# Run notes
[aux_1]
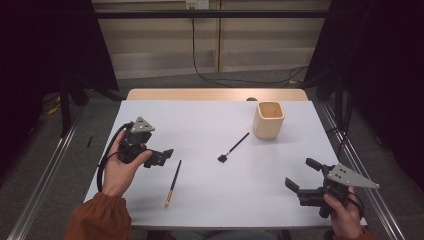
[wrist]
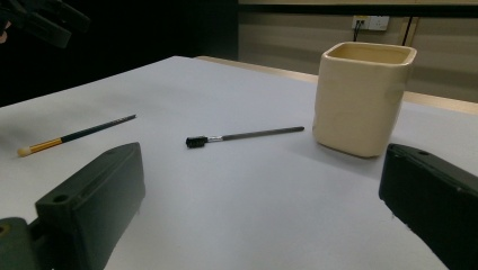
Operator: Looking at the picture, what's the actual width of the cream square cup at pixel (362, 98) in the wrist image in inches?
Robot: Approx. 3.3 inches
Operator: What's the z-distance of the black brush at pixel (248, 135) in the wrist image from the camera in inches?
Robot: Approx. 13.1 inches
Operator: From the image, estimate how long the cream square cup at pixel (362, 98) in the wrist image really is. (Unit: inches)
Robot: Approx. 5.2 inches
